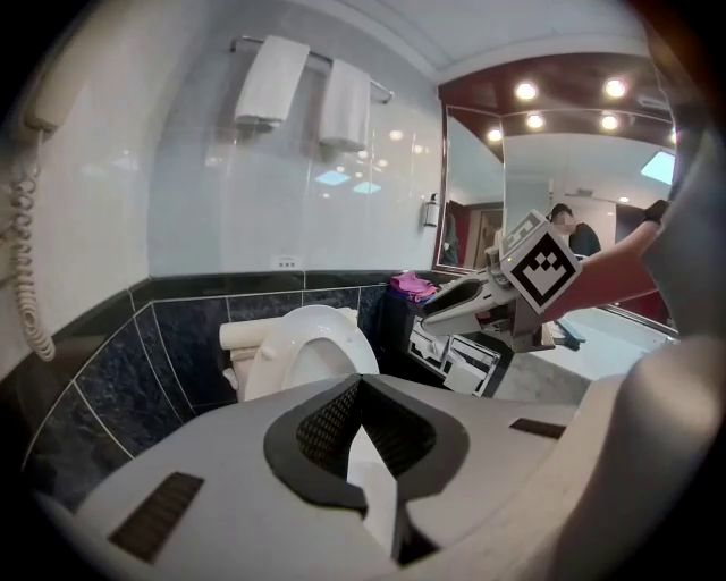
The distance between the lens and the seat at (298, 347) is 13.6 inches.
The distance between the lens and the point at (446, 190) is 31.9 inches.
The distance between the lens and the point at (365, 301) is 28.0 inches.
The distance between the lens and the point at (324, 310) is 15.6 inches.
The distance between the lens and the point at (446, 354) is 20.1 inches.
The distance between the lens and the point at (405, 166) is 25.5 inches.
